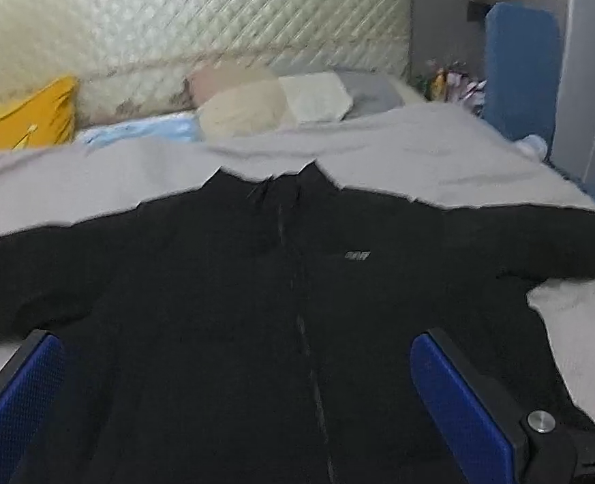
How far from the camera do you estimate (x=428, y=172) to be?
80.2cm

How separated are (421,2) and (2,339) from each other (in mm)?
1555

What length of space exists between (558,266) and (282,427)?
0.457 metres

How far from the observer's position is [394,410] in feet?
1.184

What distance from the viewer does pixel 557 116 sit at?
1218 millimetres

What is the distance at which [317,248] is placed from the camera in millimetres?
592

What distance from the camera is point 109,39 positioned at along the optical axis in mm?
1041

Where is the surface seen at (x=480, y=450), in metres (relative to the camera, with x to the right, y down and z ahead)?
(0.041, 0.046, 0.078)

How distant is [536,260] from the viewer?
1.759ft

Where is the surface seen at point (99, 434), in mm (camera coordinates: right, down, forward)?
(-177, 184, 331)

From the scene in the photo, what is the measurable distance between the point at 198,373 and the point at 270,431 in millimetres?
97

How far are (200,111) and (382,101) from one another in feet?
1.610

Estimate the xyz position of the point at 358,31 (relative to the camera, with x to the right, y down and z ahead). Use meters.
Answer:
(0.220, -0.687, 1.257)

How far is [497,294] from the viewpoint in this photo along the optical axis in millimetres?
490

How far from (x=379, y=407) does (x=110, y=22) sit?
1.193 m

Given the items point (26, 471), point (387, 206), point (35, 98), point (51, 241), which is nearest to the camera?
point (26, 471)

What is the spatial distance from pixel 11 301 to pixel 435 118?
98.9cm

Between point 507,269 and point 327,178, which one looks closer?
point 507,269

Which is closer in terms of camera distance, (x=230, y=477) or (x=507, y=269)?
(x=230, y=477)

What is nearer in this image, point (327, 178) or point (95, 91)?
point (327, 178)

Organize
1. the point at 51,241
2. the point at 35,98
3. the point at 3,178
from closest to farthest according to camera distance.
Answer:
the point at 51,241, the point at 3,178, the point at 35,98

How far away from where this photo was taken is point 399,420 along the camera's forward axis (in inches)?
13.82

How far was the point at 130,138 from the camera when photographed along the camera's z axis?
859mm
